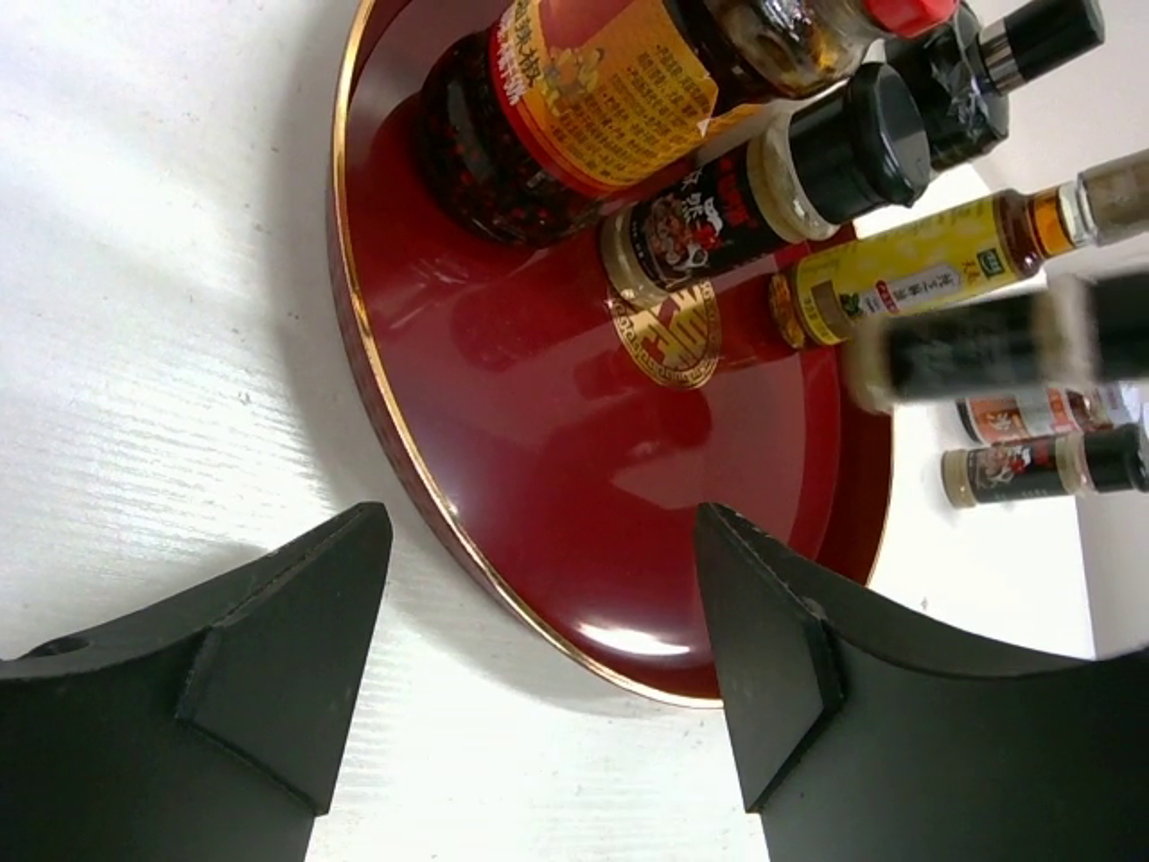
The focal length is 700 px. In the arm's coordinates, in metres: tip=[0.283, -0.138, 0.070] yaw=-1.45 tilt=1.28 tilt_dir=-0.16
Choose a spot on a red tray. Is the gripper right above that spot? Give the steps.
Red tray: pixel (557, 422)
Where the gripper would land: (454, 535)
Offset right in the image ≈ 0.053 m
Offset up in the image ≈ 0.046 m
Image right, in the arm's axes = (cos(yaw), sin(yaw)) = (cos(-1.45), sin(-1.45)) = (0.121, -0.993)
Image up, in the arm's axes = (-sin(yaw), cos(yaw)) = (0.993, 0.121)
Move = offset right × image right + offset up × image up = 0.053 × (0.121, -0.993) + 0.046 × (0.993, 0.121) = (0.052, -0.047) m
Target = tip + move = (0.283, -0.138) + (0.052, -0.047) = (0.335, -0.185) m
Length of the move = √(0.052² + (-0.047)²) = 0.070 m
Lined up (within 0.02 m)? 0.070 ≥ 0.02, so no
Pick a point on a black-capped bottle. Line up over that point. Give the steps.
Black-capped bottle: pixel (844, 157)
Where the gripper would land: (454, 535)
Offset right in the image ≈ 0.071 m
Offset up in the image ≈ 0.104 m
Image right, in the arm's axes = (cos(yaw), sin(yaw)) = (cos(-1.45), sin(-1.45)) = (0.121, -0.993)
Image up, in the arm's axes = (-sin(yaw), cos(yaw)) = (0.993, 0.121)
Move = offset right × image right + offset up × image up = 0.071 × (0.121, -0.993) + 0.104 × (0.993, 0.121) = (0.112, -0.058) m
Target = tip + move = (0.283, -0.138) + (0.112, -0.058) = (0.395, -0.196) m
Length of the move = √(0.112² + (-0.058)²) = 0.126 m
Already lined up (within 0.02 m)? 0.126 ≥ 0.02, so no
